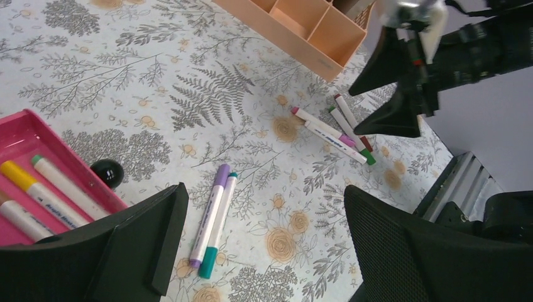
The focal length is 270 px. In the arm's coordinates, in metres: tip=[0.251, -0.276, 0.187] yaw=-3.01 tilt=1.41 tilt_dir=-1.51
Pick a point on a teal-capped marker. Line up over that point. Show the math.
Teal-capped marker: at (214, 245)
Where the gripper would land: (195, 245)
Offset right in the image ≈ 0.018 m
Offset up in the image ≈ 0.001 m
Image right, in the arm's axes = (cos(yaw), sin(yaw)) = (cos(-3.01), sin(-3.01)) = (-0.991, -0.131)
Image up, in the arm's axes = (-sin(yaw), cos(yaw)) = (0.131, -0.991)
Move = offset right × image right + offset up × image up = 0.018 × (-0.991, -0.131) + 0.001 × (0.131, -0.991) = (-0.018, -0.003) m
Goal = tip + move = (0.251, -0.276) + (-0.018, -0.003) = (0.233, -0.279) m
Length of the move = √((-0.018)² + (-0.003)²) = 0.018 m
Already lined up (within 0.02 m)? 0.018 < 0.02, so yes
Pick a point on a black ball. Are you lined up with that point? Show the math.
Black ball: at (106, 168)
Where the gripper would land: (195, 245)
Offset right in the image ≈ -0.098 m
Offset up in the image ≈ 0.055 m
Image right, in the arm's axes = (cos(yaw), sin(yaw)) = (cos(-3.01), sin(-3.01)) = (-0.991, -0.131)
Image up, in the arm's axes = (-sin(yaw), cos(yaw)) = (0.131, -0.991)
Move = offset right × image right + offset up × image up = -0.098 × (-0.991, -0.131) + 0.055 × (0.131, -0.991) = (0.104, -0.042) m
Goal = tip + move = (0.251, -0.276) + (0.104, -0.042) = (0.355, -0.318) m
Length of the move = √(0.104² + (-0.042)²) = 0.112 m
Lined up (within 0.02 m)? 0.112 ≥ 0.02, so no
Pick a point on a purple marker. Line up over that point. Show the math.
Purple marker: at (208, 220)
Where the gripper would land: (195, 245)
Offset right in the image ≈ 0.009 m
Offset up in the image ≈ 0.026 m
Image right, in the arm's axes = (cos(yaw), sin(yaw)) = (cos(-3.01), sin(-3.01)) = (-0.991, -0.131)
Image up, in the arm's axes = (-sin(yaw), cos(yaw)) = (0.131, -0.991)
Move = offset right × image right + offset up × image up = 0.009 × (-0.991, -0.131) + 0.026 × (0.131, -0.991) = (-0.006, -0.027) m
Goal = tip + move = (0.251, -0.276) + (-0.006, -0.027) = (0.245, -0.303) m
Length of the move = √((-0.006)² + (-0.027)²) = 0.028 m
Already lined up (within 0.02 m)? 0.028 ≥ 0.02, so no
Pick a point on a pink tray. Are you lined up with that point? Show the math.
Pink tray: at (28, 138)
Where the gripper would land: (195, 245)
Offset right in the image ≈ -0.170 m
Offset up in the image ≈ 0.079 m
Image right, in the arm's axes = (cos(yaw), sin(yaw)) = (cos(-3.01), sin(-3.01)) = (-0.991, -0.131)
Image up, in the arm's axes = (-sin(yaw), cos(yaw)) = (0.131, -0.991)
Move = offset right × image right + offset up × image up = -0.170 × (-0.991, -0.131) + 0.079 × (0.131, -0.991) = (0.179, -0.056) m
Goal = tip + move = (0.251, -0.276) + (0.179, -0.056) = (0.430, -0.332) m
Length of the move = √(0.179² + (-0.056)²) = 0.188 m
Lined up (within 0.02 m)? 0.188 ≥ 0.02, so no
